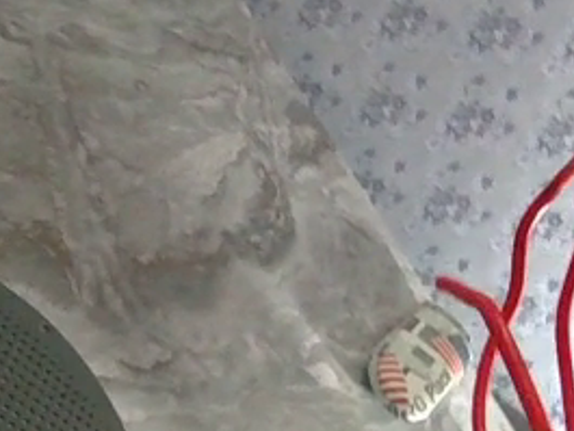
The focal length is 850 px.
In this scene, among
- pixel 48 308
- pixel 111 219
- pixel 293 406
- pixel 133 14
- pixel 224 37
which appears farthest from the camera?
pixel 224 37

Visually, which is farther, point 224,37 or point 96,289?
point 224,37

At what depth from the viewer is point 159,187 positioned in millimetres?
545

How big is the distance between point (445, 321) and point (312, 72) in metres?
0.304

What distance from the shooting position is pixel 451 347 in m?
0.668

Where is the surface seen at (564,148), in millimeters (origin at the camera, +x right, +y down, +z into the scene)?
(251, -61, 779)

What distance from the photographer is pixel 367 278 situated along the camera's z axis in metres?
0.706

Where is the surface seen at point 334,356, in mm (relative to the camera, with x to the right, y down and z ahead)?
(33, 99, 606)

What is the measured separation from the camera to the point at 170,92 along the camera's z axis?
2.011ft

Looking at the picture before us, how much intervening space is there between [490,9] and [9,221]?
0.514 m

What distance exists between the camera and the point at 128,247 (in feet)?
1.617

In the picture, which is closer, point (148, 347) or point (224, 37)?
point (148, 347)

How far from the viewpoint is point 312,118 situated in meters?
0.787

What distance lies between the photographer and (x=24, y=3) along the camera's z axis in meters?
0.533

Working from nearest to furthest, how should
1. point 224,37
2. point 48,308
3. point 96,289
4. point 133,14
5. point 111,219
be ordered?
1. point 48,308
2. point 96,289
3. point 111,219
4. point 133,14
5. point 224,37

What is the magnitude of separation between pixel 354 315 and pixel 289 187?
0.113 meters

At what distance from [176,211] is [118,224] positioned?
0.192 ft

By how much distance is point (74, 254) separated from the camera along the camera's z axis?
17.95 inches

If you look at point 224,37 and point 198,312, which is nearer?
point 198,312

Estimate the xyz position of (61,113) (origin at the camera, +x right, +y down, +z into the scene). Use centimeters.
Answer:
(-13.6, -6.1, 50.7)

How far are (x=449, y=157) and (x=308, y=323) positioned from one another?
29.7 cm

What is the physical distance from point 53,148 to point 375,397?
295 mm

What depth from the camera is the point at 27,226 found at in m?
0.439
